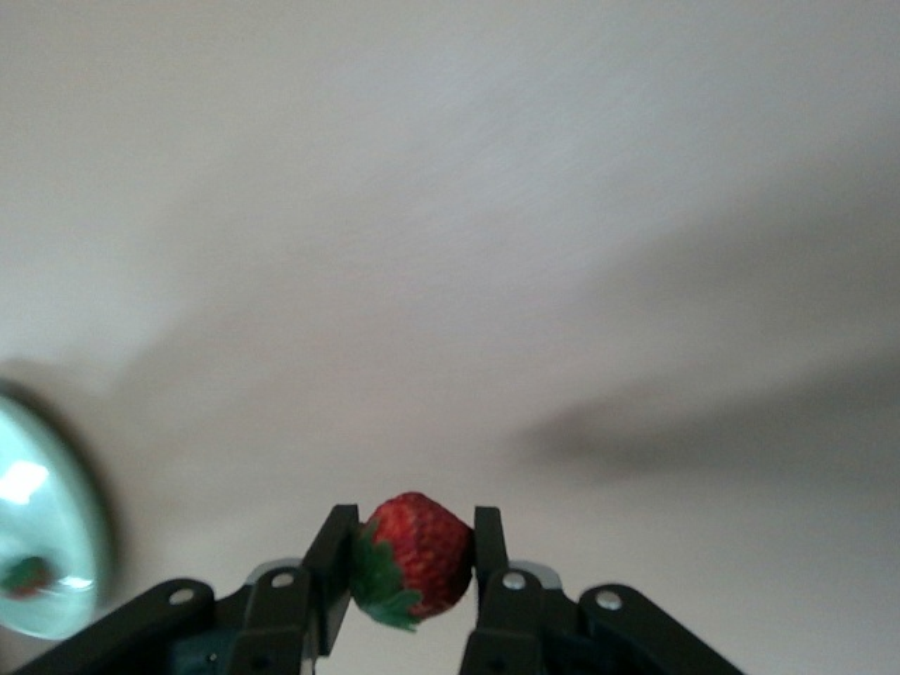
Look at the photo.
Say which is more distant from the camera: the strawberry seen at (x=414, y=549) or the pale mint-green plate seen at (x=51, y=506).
The pale mint-green plate
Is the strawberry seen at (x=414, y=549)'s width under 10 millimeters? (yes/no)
No
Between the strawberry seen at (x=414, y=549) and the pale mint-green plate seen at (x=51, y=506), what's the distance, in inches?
Approximately 14.4 inches
